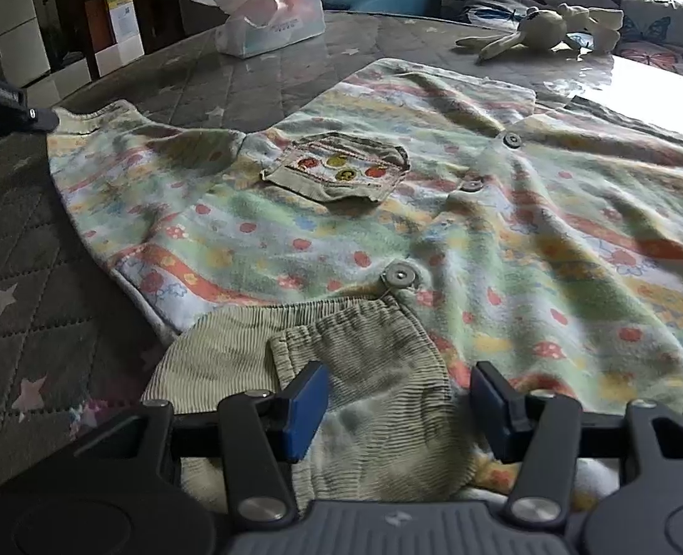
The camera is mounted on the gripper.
What's the camera's distance to the spot at pixel (178, 353)?
The depth is 14.9 centimeters.
What's the camera's distance to the spot at pixel (39, 24)?
The depth is 333.6 centimeters.
What's the camera's distance to the spot at pixel (186, 268)?
The depth is 22.2 centimeters.
What's the camera's distance to the spot at pixel (327, 274)?
The depth is 21.6 centimeters.
What's the camera's distance to the spot at pixel (618, 125)?
The depth is 31.1 centimeters.
What's the camera's distance to the spot at pixel (73, 13)?
The depth is 337.1 centimeters.
